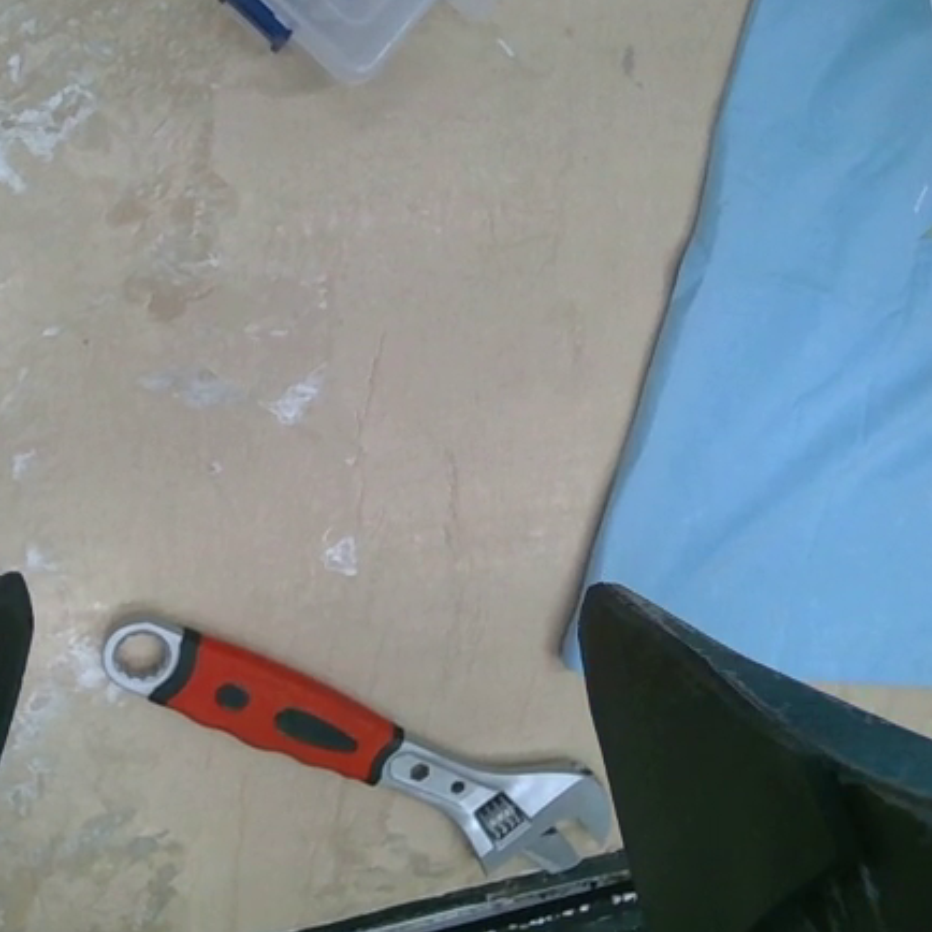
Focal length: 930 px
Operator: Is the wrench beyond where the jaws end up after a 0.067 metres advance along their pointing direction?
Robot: yep
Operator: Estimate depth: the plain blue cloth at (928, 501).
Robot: 0.454 metres
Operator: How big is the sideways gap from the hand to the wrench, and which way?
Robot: left: 0.047 metres
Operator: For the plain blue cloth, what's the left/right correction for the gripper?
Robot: right: 0.294 metres
